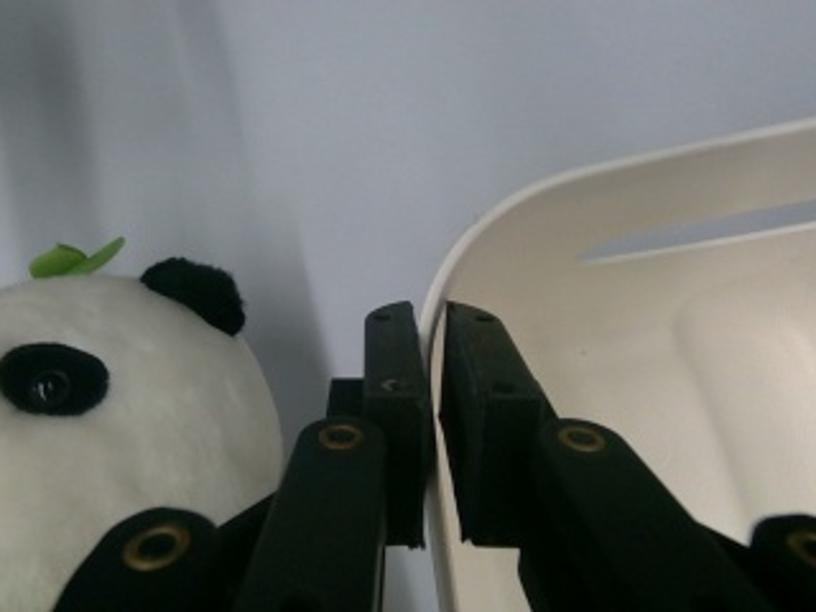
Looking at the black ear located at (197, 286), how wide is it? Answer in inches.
0.6 in
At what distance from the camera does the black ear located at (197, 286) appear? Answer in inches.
7.3 in
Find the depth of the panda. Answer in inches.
5.7 in
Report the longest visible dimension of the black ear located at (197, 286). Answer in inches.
1.3 in
